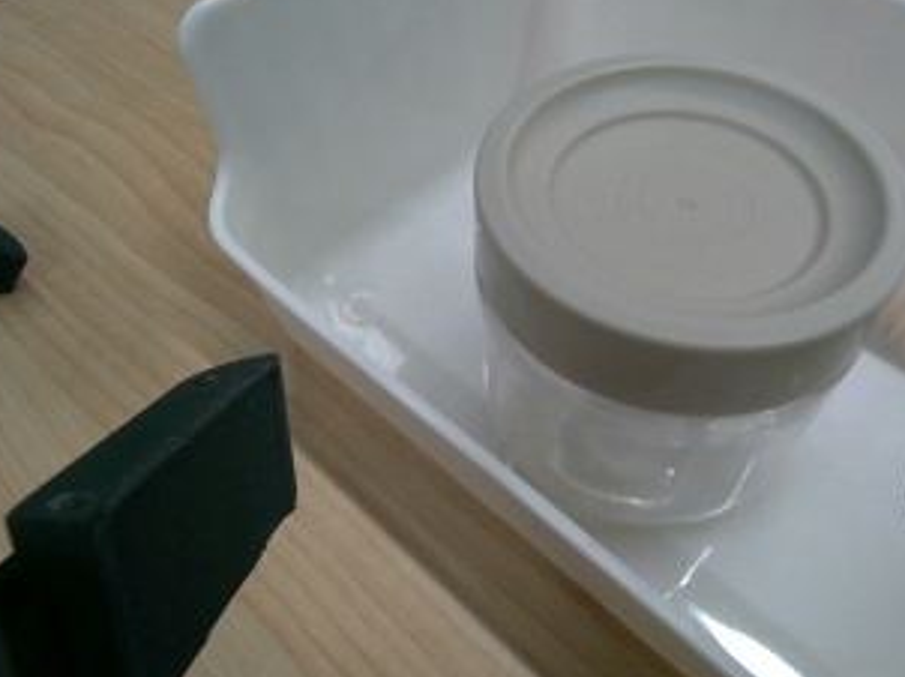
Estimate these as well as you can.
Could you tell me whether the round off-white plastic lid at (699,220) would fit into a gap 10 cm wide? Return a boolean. true
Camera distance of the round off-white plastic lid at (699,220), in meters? 0.120 m
